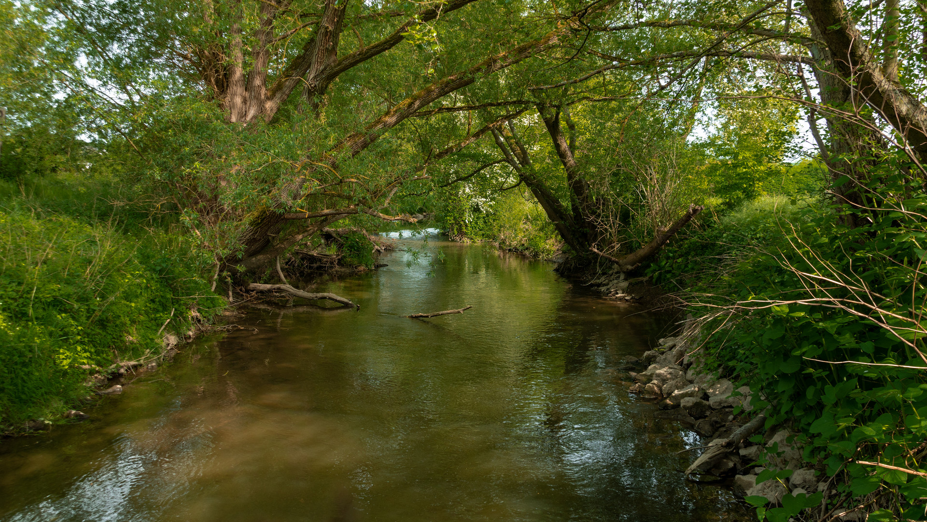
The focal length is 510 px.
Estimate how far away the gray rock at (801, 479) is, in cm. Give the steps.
Edges: (789, 479), (818, 479)
Actual size: about 22.9 cm
Apparent size = 818 - 789 = 29 px
Distance = focal length * actual size / apparent size = 510 * 22.9 / 29 = 402.7 cm
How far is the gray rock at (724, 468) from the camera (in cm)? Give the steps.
Edges: (709, 469), (736, 466)
Actual size: about 26.8 cm
Apparent size = sqrt((736 - 709)^2 + (469 - 466)^2) = 27 px
Distance = focal length * actual size / apparent size = 510 * 26.8 / 27 = 506.2 cm
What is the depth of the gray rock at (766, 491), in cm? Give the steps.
Edges: (747, 490), (780, 502)
Actual size: about 29.2 cm
Apparent size = sqrt((780 - 747)^2 + (502 - 490)^2) = 35 px
Distance = focal length * actual size / apparent size = 510 * 29.2 / 35 = 425.5 cm
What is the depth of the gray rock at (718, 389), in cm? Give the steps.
Edges: (707, 390), (733, 388)
Actual size: about 34.1 cm
Apparent size = sqrt((733 - 707)^2 + (390 - 388)^2) = 26 px
Distance = focal length * actual size / apparent size = 510 * 34.1 / 26 = 668.9 cm
